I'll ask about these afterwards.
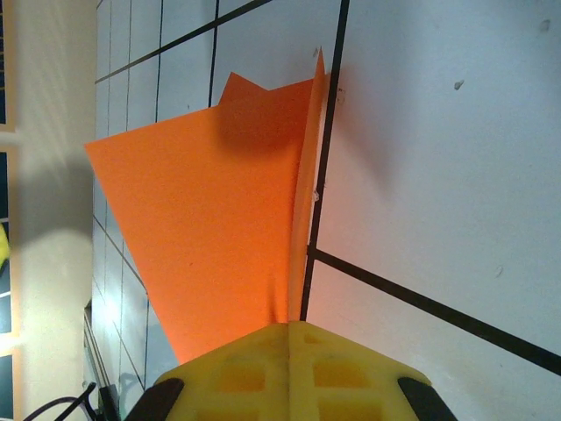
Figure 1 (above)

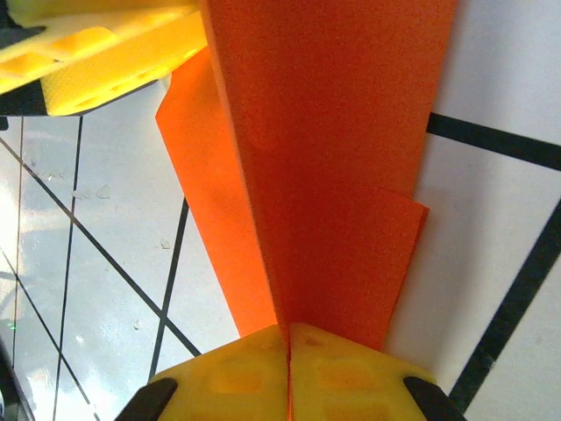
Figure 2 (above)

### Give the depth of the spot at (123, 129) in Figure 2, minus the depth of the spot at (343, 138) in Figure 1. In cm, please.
3.6 cm.

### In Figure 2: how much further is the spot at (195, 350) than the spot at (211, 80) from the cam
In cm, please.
2.5 cm.

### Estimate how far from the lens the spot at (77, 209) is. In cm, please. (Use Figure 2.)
19.3 cm.

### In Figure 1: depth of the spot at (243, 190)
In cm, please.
13.6 cm.

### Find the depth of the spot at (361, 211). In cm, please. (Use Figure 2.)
7.9 cm.

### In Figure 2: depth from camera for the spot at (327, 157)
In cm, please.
8.0 cm.

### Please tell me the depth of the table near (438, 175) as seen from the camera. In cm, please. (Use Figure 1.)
9.0 cm.

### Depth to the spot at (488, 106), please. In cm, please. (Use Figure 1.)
7.9 cm.

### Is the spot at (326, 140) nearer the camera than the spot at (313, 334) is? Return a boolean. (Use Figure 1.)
False

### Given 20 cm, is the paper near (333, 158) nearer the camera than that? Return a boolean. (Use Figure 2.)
True

